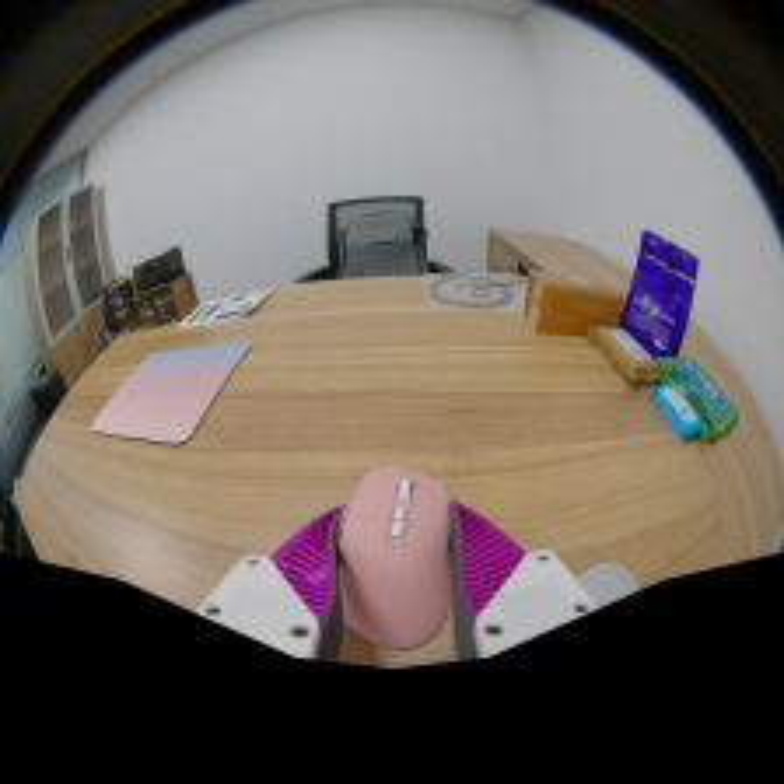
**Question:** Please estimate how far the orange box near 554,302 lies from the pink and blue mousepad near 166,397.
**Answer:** 55.3 cm

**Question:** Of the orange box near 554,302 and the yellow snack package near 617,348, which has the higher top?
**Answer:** The orange box

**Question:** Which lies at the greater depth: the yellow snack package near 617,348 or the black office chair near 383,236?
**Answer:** The black office chair

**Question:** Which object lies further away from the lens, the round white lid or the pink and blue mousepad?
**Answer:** The pink and blue mousepad

